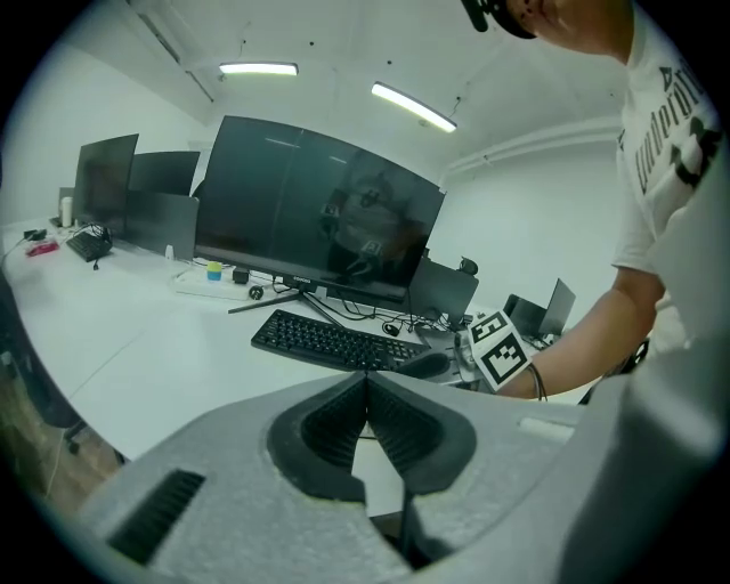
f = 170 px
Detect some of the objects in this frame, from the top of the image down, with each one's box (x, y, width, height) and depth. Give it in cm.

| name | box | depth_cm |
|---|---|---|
| black computer monitor | [196, 116, 248, 185] | 37.8 |
| black keyboard | [251, 310, 178, 61] | 35.4 |
| white fiducial marker cube | [469, 311, 61, 80] | 17.0 |
| black computer mouse | [396, 351, 55, 29] | 26.1 |

